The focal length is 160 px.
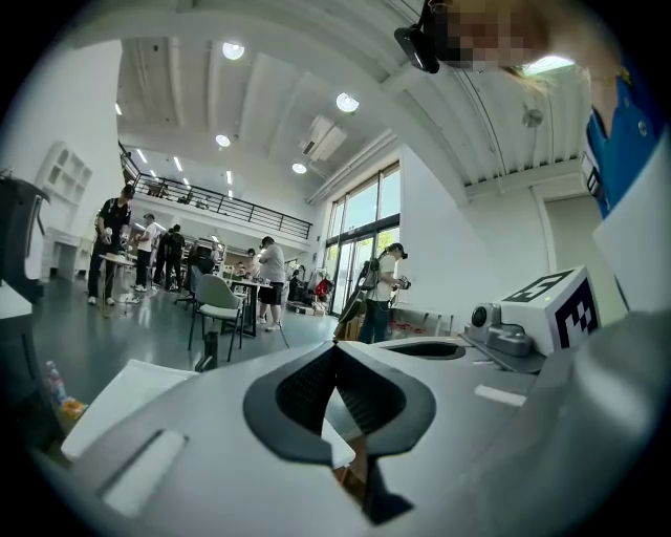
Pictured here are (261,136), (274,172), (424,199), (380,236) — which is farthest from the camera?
(274,172)

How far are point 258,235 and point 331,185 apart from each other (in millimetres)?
3330

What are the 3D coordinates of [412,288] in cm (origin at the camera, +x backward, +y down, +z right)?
(-253.8, 44.1, 134.8)

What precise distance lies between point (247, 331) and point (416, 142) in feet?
10.23

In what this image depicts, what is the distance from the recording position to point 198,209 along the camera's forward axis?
14.300 feet

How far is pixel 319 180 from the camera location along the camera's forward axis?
641.3 cm

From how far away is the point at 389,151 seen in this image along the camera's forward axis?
3.61 m

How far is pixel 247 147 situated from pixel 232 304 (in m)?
6.58

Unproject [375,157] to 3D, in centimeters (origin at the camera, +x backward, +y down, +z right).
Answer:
(-400.7, -306.4, 120.7)

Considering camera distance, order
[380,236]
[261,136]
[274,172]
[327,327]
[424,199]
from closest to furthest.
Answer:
[424,199] < [327,327] < [380,236] < [261,136] < [274,172]

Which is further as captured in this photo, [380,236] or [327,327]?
[380,236]

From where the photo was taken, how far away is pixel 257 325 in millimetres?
2524

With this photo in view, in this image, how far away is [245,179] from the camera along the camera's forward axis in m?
5.42

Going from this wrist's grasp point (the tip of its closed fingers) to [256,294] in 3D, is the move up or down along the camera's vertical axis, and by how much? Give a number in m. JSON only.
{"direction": "down", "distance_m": 0.377}

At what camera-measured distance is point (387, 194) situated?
3.94 metres

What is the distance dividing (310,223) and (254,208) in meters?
2.46

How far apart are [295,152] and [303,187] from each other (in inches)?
66.02

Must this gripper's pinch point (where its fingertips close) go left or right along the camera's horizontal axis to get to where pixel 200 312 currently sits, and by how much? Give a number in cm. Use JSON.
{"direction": "left", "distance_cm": 132.3}

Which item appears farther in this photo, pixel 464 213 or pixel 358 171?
pixel 358 171

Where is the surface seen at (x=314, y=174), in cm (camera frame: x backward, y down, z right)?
(-606.3, -371.0, -84.1)

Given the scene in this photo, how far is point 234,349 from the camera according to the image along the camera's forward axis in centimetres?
146.1

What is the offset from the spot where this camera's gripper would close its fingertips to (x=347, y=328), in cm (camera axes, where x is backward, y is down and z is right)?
(-253.6, 109.6, 22.6)

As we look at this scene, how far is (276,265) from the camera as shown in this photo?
2.54 metres

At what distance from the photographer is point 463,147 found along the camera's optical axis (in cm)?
129.4

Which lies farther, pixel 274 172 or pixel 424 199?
pixel 274 172

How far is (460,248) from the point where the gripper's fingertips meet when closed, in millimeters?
2638

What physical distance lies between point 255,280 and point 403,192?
10.923ft
